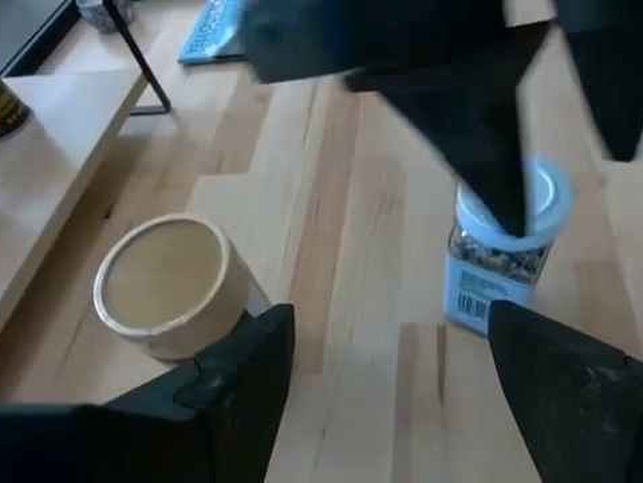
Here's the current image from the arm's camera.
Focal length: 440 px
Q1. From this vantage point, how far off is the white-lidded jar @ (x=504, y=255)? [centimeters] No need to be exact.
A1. around 18 centimeters

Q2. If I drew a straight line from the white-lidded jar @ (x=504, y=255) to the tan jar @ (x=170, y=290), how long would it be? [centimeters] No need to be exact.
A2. around 14 centimeters

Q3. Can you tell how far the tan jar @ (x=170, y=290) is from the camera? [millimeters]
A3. around 188 millimeters

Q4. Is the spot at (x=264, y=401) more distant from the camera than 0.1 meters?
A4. no

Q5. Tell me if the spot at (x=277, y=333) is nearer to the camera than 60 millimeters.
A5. no

